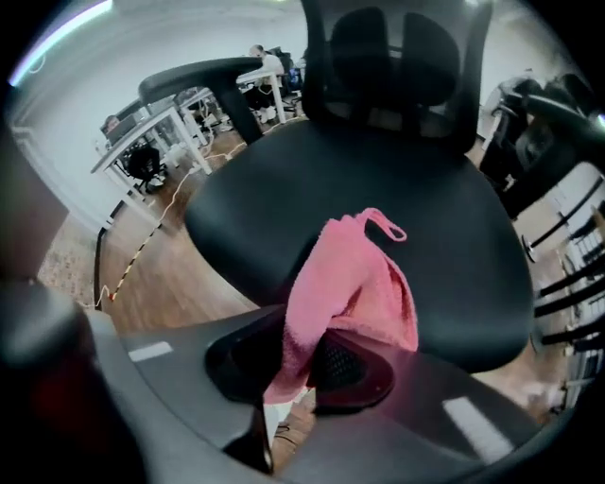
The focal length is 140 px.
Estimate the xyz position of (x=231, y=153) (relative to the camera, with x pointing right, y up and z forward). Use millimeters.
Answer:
(-802, 953, 1330)

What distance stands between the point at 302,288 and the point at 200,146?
270.3 centimetres

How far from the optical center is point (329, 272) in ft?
0.299

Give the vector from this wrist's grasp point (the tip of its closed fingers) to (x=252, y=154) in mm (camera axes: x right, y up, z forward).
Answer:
(-78, 196, 104)

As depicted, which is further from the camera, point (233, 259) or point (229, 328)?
point (233, 259)

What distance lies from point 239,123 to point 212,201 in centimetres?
19.5

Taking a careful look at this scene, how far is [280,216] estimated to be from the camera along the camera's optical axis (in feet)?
0.463

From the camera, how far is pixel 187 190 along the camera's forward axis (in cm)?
110.5

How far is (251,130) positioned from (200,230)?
24.3 cm

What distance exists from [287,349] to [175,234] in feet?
4.240

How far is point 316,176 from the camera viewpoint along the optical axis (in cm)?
17.1

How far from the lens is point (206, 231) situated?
0.145 meters

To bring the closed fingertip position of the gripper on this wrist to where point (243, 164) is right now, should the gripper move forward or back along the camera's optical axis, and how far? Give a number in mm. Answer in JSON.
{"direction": "forward", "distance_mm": 90}

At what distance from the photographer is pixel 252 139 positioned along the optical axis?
259 millimetres

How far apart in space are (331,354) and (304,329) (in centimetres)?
2.2

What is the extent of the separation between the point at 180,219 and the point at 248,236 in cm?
125.3

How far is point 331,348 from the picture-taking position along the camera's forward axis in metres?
0.071

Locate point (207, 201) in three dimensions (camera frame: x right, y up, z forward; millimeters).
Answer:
(-125, 49, 161)

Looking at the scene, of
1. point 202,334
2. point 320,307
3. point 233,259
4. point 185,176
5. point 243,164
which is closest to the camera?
point 202,334

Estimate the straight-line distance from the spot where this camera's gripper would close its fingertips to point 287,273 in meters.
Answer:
0.027

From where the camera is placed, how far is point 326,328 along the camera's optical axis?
0.268ft

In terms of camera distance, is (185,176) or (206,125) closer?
(185,176)

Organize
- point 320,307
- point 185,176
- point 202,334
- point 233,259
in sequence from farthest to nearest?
point 185,176 > point 233,259 > point 320,307 > point 202,334

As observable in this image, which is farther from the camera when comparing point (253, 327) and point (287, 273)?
point (287, 273)

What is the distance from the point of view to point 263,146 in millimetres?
224

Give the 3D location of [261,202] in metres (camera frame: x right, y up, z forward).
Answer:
(-0.047, 0.041, 0.151)
